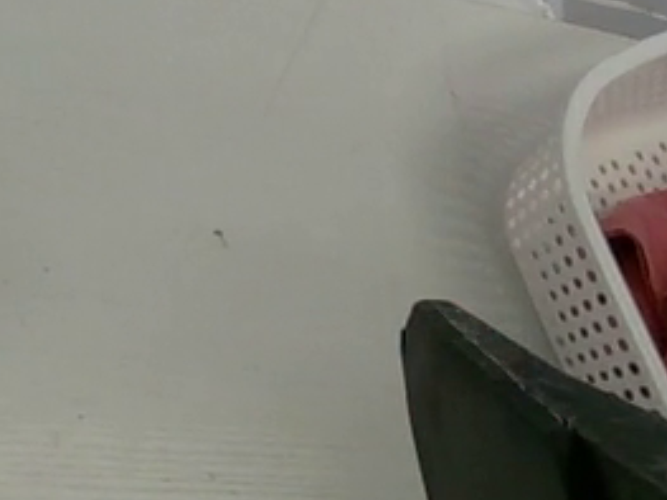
[request] Would you say the point at (226,206) or the white basket is farther from the camera? Write null for anything that's not in the picture.
[reply] Probably the white basket.
